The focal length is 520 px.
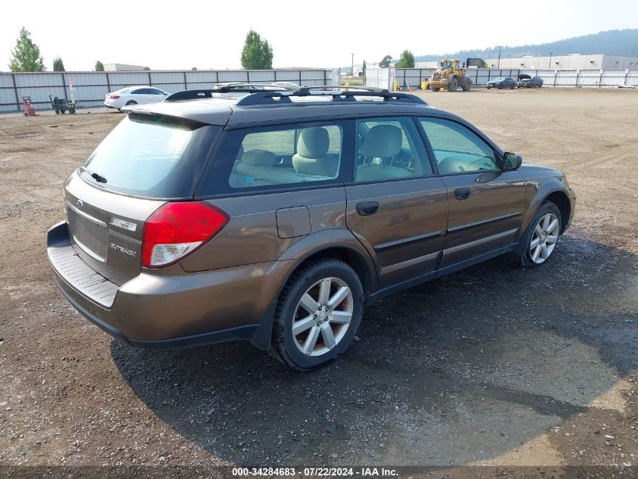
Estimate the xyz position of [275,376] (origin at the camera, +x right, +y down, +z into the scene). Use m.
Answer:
(-0.29, 0.92, 3.48)

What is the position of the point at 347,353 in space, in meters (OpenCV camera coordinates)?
(0.21, 0.82, 3.77)

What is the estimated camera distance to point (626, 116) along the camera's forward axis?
854 inches

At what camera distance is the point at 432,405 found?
315 cm

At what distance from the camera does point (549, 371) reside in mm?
3503

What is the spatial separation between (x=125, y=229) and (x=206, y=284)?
1.84 feet

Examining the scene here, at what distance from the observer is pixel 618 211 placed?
24.6 ft

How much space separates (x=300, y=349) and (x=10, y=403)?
1.81m

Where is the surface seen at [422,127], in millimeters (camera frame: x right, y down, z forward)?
(823, -886, 4110)

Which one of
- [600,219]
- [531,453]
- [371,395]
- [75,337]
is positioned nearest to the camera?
[531,453]

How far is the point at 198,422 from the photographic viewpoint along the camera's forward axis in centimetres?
302

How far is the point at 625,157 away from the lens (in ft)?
39.5

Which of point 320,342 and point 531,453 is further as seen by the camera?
point 320,342

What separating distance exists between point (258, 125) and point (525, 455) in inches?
94.9

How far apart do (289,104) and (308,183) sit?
580mm

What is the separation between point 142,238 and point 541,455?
2426mm

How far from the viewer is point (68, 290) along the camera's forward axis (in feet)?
11.0

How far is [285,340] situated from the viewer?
3.28 metres

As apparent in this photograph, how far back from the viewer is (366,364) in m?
3.61

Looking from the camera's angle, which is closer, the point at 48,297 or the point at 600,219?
the point at 48,297

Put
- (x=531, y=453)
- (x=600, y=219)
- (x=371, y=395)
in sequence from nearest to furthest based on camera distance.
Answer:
(x=531, y=453)
(x=371, y=395)
(x=600, y=219)

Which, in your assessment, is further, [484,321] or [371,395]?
[484,321]

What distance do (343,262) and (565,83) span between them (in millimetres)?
63344
